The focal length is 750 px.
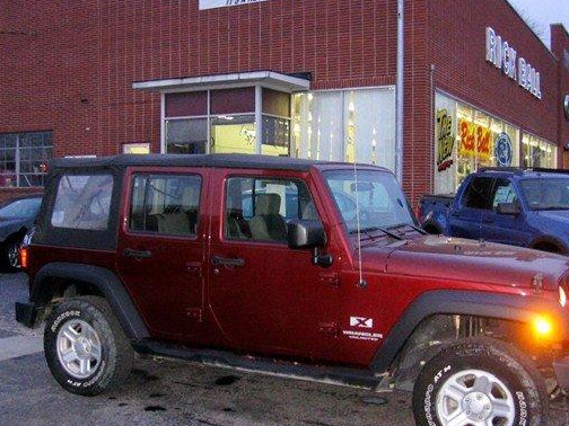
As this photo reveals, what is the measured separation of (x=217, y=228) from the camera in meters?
5.32

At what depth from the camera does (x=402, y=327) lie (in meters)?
4.61

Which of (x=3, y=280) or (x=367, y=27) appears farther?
(x=367, y=27)

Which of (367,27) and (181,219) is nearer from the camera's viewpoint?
(181,219)

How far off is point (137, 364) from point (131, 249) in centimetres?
168

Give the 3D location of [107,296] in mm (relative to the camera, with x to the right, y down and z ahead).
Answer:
(-1341, 639, 5705)

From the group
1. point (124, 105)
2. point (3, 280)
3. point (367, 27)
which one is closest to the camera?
point (3, 280)

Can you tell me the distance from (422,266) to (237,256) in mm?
1316

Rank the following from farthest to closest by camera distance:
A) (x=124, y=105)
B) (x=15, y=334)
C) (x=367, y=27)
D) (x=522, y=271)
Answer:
1. (x=124, y=105)
2. (x=367, y=27)
3. (x=15, y=334)
4. (x=522, y=271)

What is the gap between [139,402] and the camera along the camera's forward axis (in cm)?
571

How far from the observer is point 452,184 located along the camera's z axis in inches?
765

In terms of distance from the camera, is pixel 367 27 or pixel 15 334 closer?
pixel 15 334

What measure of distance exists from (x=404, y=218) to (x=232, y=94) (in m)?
13.1

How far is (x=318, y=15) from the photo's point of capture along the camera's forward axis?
18290 mm

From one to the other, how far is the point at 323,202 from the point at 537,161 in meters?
29.2

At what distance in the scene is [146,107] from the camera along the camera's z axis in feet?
68.6

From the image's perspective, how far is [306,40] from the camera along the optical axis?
18496mm

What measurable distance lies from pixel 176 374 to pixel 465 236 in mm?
5797

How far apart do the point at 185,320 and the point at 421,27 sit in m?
13.3

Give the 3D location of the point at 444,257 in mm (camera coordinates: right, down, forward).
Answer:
(997, 279, 4691)

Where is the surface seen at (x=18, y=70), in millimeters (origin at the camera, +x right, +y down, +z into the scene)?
(-8272, -4440, 23561)

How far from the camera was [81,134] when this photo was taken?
22252mm

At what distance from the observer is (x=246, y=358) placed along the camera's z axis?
520cm
